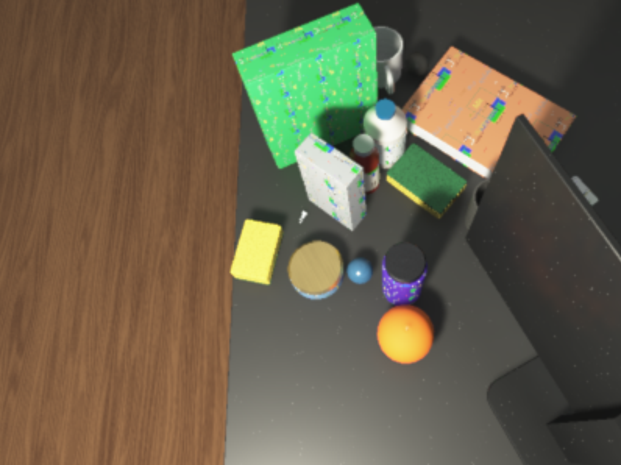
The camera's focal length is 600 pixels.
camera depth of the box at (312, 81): 0.829 meters
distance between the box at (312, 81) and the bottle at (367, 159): 0.142 meters
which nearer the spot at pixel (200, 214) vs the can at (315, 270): the can at (315, 270)
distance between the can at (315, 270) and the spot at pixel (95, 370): 0.941 meters
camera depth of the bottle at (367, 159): 0.885 meters
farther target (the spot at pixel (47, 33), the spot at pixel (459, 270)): the spot at pixel (47, 33)
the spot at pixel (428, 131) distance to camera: 0.980 meters
